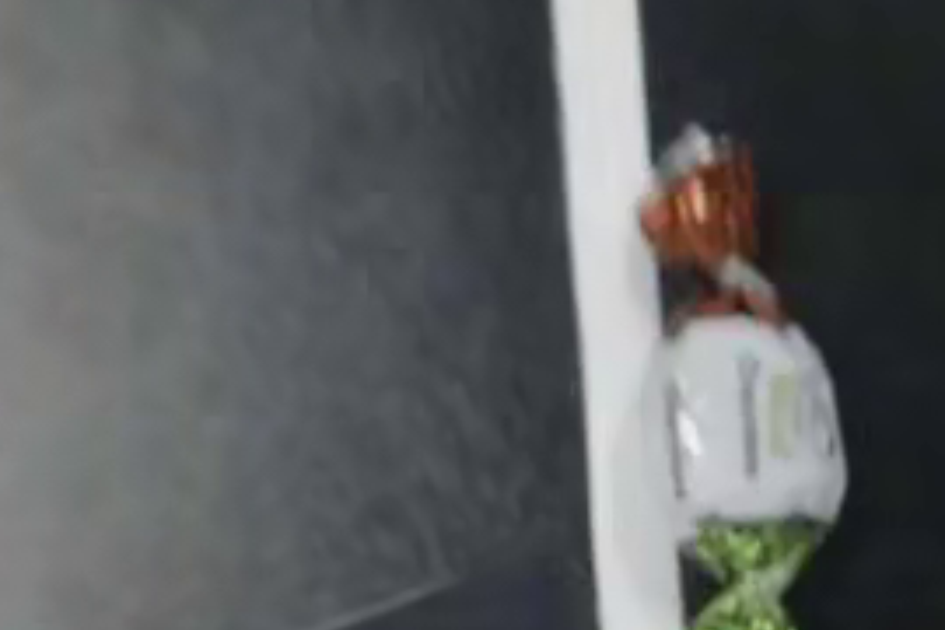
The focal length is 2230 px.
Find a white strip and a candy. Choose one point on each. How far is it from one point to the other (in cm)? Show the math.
White strip: pixel (624, 148), depth ~ 24.1 cm
Candy: pixel (747, 407), depth ~ 22.9 cm
Difference across the image ~ 3.2 cm
Depth difference = 24.1 - 22.9 = 1.2 cm
Distance = sqrt(difference across the image**2 + depth difference**2) = sqrt(3.2**2 + 1.2**2) = 3.4 cm
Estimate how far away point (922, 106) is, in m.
0.242
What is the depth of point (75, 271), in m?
0.243
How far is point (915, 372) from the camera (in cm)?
24.0
